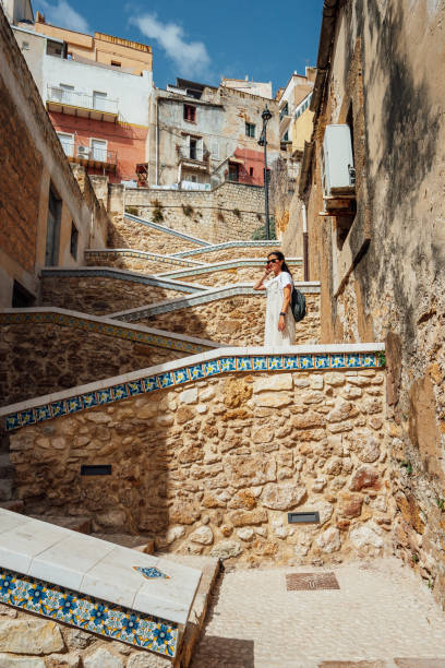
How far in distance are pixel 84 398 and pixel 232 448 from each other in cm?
154

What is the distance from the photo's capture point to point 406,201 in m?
4.27

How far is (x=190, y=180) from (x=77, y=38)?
16869mm

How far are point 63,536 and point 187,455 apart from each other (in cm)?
216

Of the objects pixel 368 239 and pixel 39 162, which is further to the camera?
pixel 39 162

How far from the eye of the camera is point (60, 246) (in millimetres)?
12750

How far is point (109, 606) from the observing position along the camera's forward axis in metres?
2.46

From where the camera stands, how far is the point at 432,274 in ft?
12.2

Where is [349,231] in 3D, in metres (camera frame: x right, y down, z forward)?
(1.59, -1.27, 6.48)

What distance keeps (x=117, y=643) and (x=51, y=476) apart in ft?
9.09

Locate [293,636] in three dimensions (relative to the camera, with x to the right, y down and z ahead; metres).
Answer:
(0.47, 2.00, 3.44)

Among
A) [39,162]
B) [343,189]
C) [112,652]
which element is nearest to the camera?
[112,652]

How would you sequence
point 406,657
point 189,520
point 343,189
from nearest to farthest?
point 406,657 < point 189,520 < point 343,189

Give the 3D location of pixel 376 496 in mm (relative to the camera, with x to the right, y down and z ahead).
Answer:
(1446, 1518, 4867)

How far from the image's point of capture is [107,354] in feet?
27.1

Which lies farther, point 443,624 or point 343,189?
point 343,189

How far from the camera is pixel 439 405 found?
3664 mm

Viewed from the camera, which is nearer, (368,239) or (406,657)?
(406,657)

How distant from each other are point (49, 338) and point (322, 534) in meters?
5.22

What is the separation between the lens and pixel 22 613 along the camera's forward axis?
2465 millimetres

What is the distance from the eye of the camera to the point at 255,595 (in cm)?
421

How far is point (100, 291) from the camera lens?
1170 centimetres

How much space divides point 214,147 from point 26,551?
39.6m
